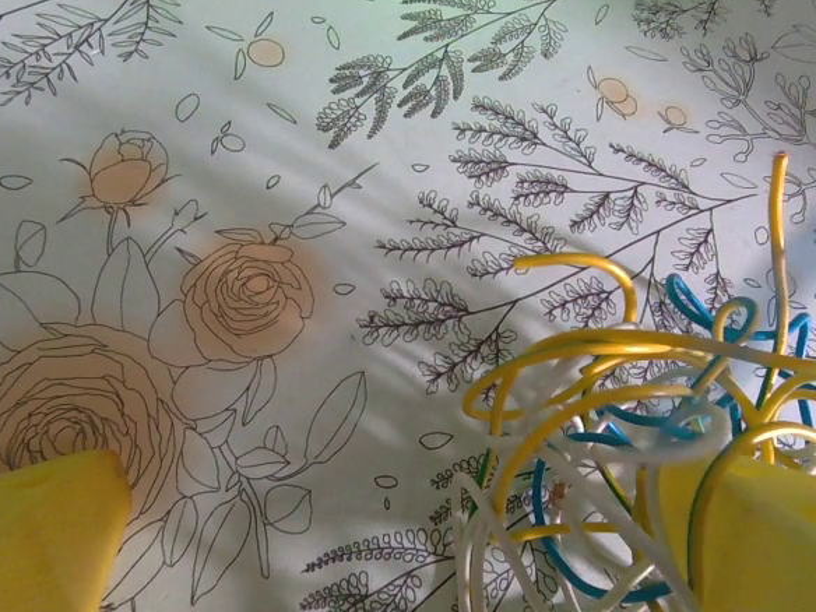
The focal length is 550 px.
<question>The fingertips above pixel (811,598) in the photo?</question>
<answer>Yes.</answer>
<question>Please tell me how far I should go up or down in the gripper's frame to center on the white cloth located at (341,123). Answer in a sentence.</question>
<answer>Go 47 mm up.</answer>
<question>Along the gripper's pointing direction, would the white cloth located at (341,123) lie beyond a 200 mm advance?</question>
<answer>no</answer>
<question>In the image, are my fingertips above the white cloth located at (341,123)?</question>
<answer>No.</answer>
